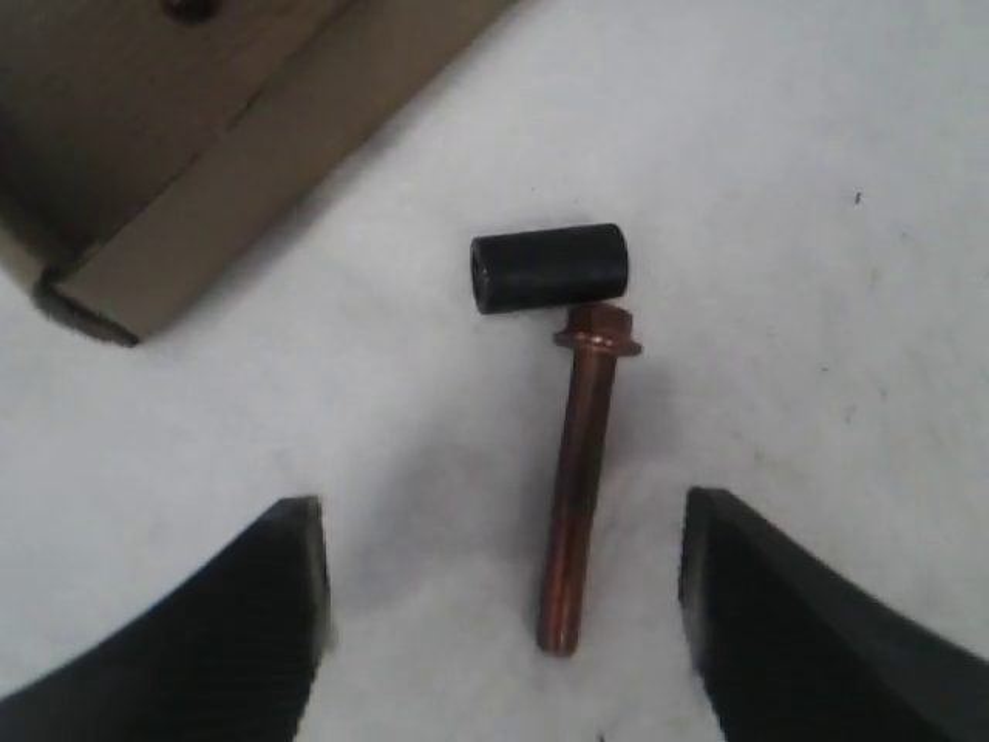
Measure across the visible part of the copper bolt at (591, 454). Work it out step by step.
Real span: about 6.7 cm
Edge pixels: (582, 609), (600, 305)
Apparent span = sqrt((600 - 582)^2 + (609 - 305)^2) = 305 px
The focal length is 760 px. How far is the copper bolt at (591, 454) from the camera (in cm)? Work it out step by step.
Distance = focal length * real span / apparent span = 760 * 6.7 / 305 = 16.7 cm
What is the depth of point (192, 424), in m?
0.165
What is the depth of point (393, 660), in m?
0.162
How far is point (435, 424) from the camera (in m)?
0.172
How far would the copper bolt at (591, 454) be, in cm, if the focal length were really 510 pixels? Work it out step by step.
Distance = focal length * real span / apparent span = 510 * 6.7 / 305 = 11.2 cm
